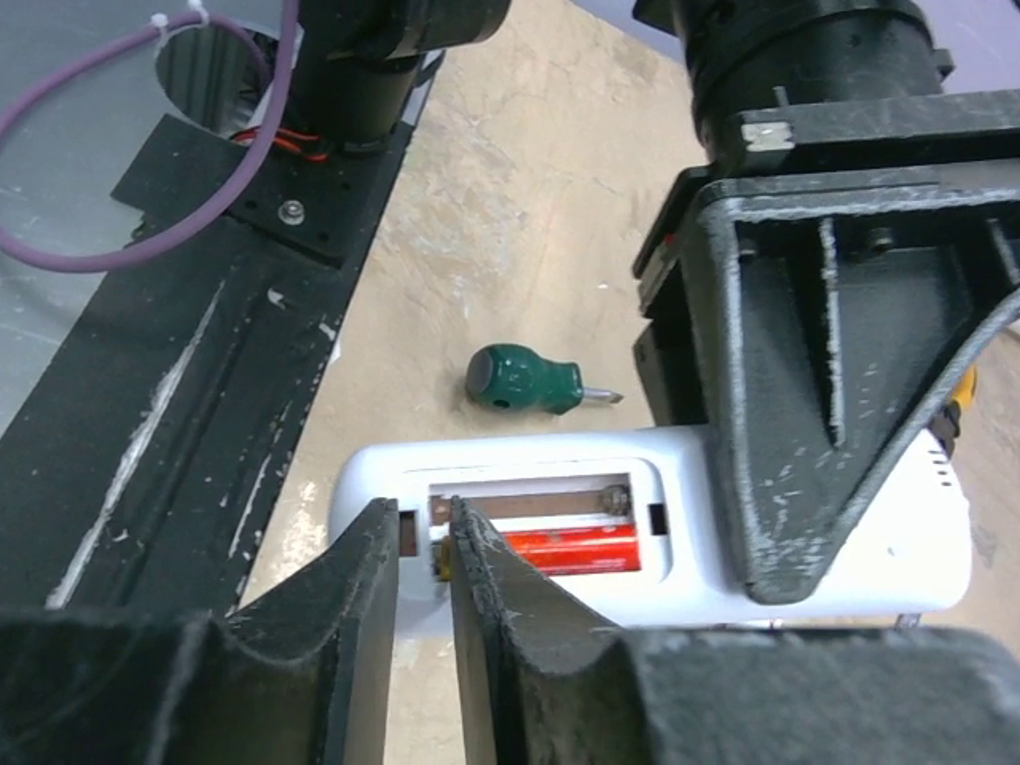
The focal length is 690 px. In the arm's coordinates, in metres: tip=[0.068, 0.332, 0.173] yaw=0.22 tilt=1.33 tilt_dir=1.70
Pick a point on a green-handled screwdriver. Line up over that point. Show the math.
Green-handled screwdriver: pixel (517, 381)
Where the gripper would land: (414, 519)
Gap right in the image ~ 0.096 m
Gap up in the image ~ 0.118 m
Image right, in the arm's axes = (cos(yaw), sin(yaw)) = (cos(0.22), sin(0.22)) = (0.976, 0.218)
Image up, in the arm's axes = (-sin(yaw), cos(yaw)) = (-0.218, 0.976)
Move = gap right * image right + gap up * image up = 0.096 * (0.976, 0.218) + 0.118 * (-0.218, 0.976) = (0.068, 0.136) m
Goal = tip + move = (0.068, 0.332) + (0.068, 0.136) = (0.136, 0.468) m
Distance to move = sqrt(0.068**2 + 0.136**2) = 0.152 m
Lined up to begin with (within 0.02 m)? 0.152 >= 0.02, so no
